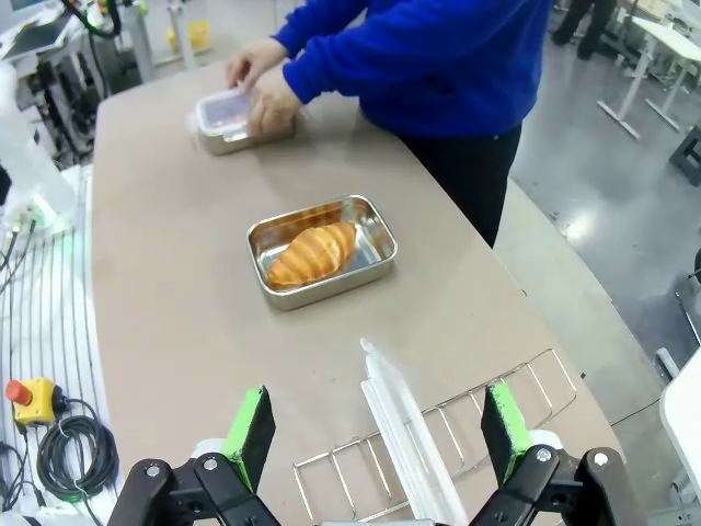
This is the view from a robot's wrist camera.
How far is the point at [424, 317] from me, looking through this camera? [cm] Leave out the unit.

52.2

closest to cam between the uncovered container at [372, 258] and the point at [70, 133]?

uncovered container at [372, 258]

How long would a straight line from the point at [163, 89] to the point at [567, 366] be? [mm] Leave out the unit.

1038

